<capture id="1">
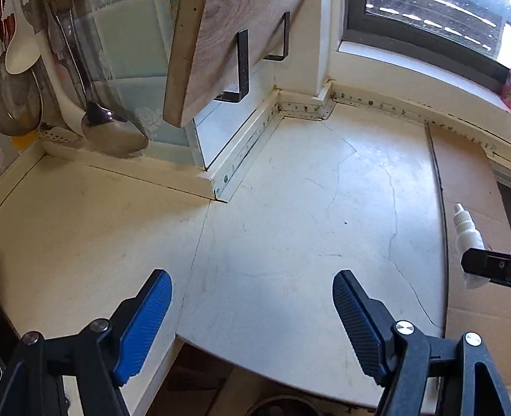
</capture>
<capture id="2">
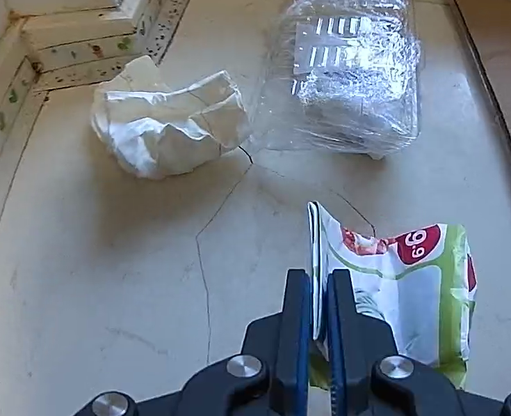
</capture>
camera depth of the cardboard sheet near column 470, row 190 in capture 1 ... 0.342 m.
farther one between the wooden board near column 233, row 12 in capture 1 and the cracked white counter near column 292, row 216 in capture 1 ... The cracked white counter.
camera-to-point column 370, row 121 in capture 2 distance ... 0.205 m.
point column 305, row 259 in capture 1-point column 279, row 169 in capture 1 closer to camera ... Point column 305, row 259 in capture 1.
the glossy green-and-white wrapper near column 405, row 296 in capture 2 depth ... 0.129 m.
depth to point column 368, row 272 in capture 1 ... 0.284 m.
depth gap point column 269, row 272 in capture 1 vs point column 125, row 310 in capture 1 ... 0.215 m.
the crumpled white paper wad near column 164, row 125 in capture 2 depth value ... 0.205 m.
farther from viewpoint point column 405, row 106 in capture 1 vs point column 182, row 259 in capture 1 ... Point column 405, row 106 in capture 1.
